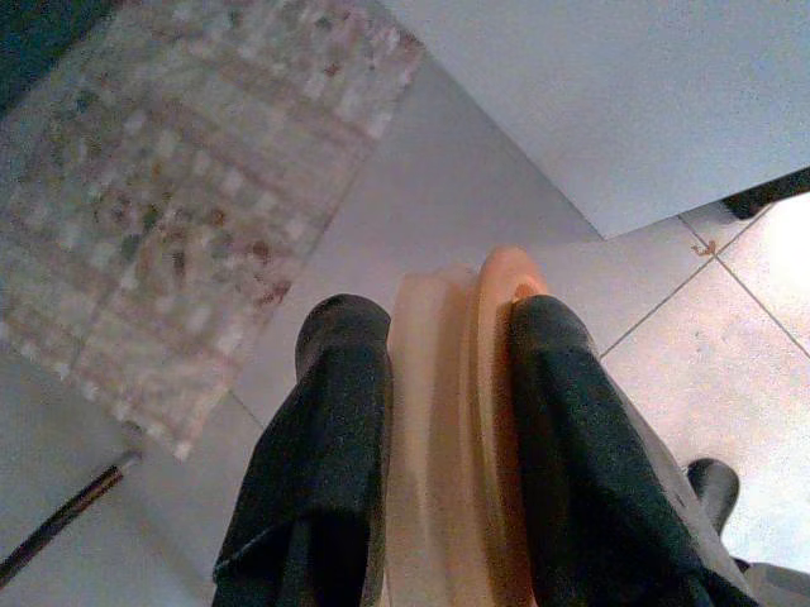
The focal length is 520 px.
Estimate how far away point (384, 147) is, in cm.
67.4
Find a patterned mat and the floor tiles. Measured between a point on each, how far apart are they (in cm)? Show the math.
Patterned mat: pixel (166, 190), depth ~ 69.7 cm
Floor tiles: pixel (430, 204), depth ~ 67.0 cm
Gap in the image plane ~ 35.9 cm
Depth gap = 69.7 - 67.0 = 2.7 cm
Total distance = sqrt(gap in the image plane**2 + depth gap**2) = sqrt(35.9**2 + 2.7**2) = 36.0 cm
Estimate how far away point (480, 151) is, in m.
0.66
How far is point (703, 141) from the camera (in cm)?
35.0
